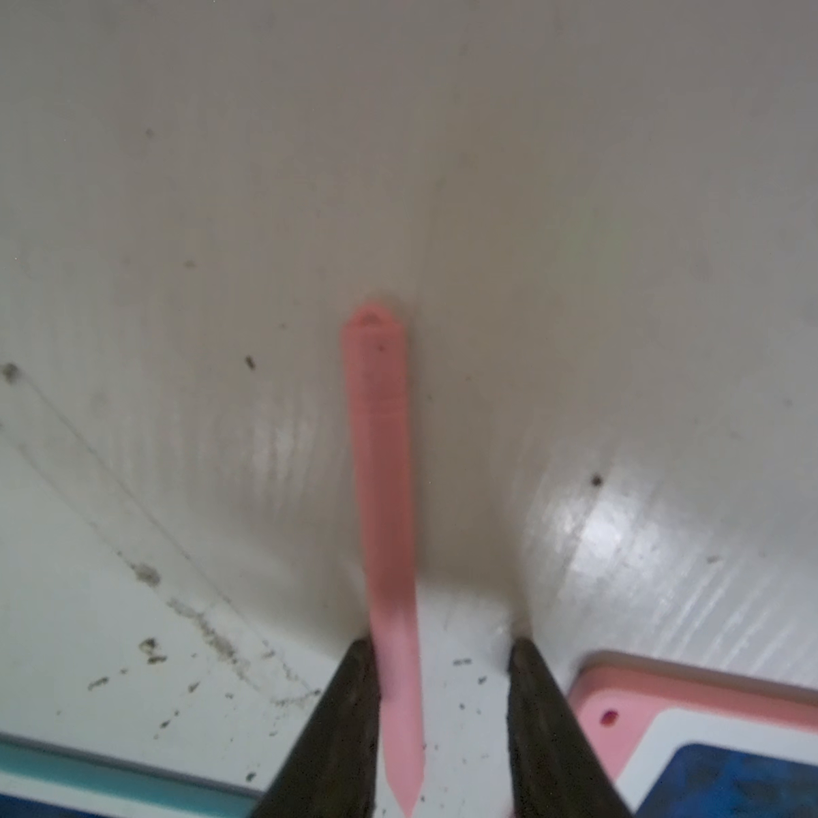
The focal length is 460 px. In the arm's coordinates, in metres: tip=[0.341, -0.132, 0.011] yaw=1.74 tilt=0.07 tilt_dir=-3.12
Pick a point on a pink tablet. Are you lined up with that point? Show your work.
Pink tablet: pixel (707, 745)
Going straight down, the gripper lands at: (445, 656)
Offset right in the picture: about 0.057 m
Offset up in the picture: about -0.019 m
Picture right, in the arm's axes = (cos(yaw), sin(yaw)) = (cos(1.74), sin(1.74)) = (-0.168, 0.986)
Picture up, in the arm's axes = (-sin(yaw), cos(yaw)) = (-0.986, -0.168)
Move = offset right * picture right + offset up * picture up = 0.057 * (-0.168, 0.986) + (-0.019) * (-0.986, -0.168) = (0.009, 0.059) m
Target = tip + move = (0.341, -0.132) + (0.009, 0.059) = (0.350, -0.073) m
Length of the move = sqrt(0.009^2 + 0.059^2) = 0.060 m
Lined up (within 0.02 m)? 0.060 >= 0.02, so no
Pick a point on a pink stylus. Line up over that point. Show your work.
Pink stylus: pixel (371, 333)
Going straight down, the gripper lands at: (445, 656)
Offset right in the picture: about -0.011 m
Offset up in the picture: about 0.067 m
Picture right, in the arm's axes = (cos(yaw), sin(yaw)) = (cos(1.74), sin(1.74)) = (-0.168, 0.986)
Picture up, in the arm's axes = (-sin(yaw), cos(yaw)) = (-0.986, -0.168)
Move = offset right * picture right + offset up * picture up = -0.011 * (-0.168, 0.986) + 0.067 * (-0.986, -0.168) = (-0.064, -0.022) m
Target = tip + move = (0.341, -0.132) + (-0.064, -0.022) = (0.277, -0.154) m
Length of the move = sqrt((-0.064)^2 + (-0.022)^2) = 0.068 m
Lined up before the move (within 0.02 m)? 0.068 >= 0.02, so no
